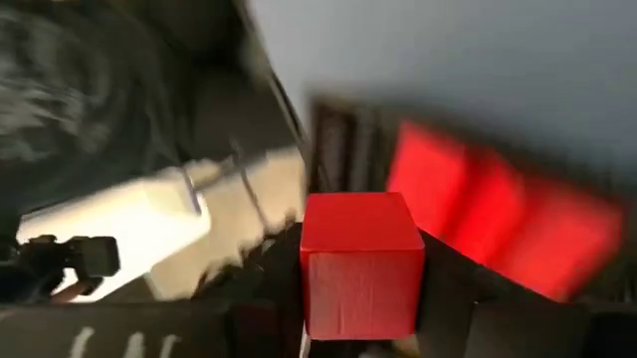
Operator: what is distance of the red cube near (358, 264) to the camera
[cm] Digits only.
Robot: 7.6
Operator: From where this photo was taken, how far away is point (618, 193), in cm? Digits only.
Robot: 12.9
Operator: Find the distance between point (397, 219) and the camera. [cm] Digits only.
Robot: 8.8
Operator: What's the difference between how far point (410, 118) is and how far point (464, 67) is from the camera, in cm? Digits only.
Robot: 3.1
Operator: In this picture, how far from the camera is point (335, 222), in cm? Digits only.
Robot: 8.8
Operator: Tell me the distance from the viewpoint to point (335, 230). [cm] Digits only.
Robot: 8.4
Operator: Tell me the distance between the camera and point (320, 234). [cm] Digits only.
Robot: 8.3
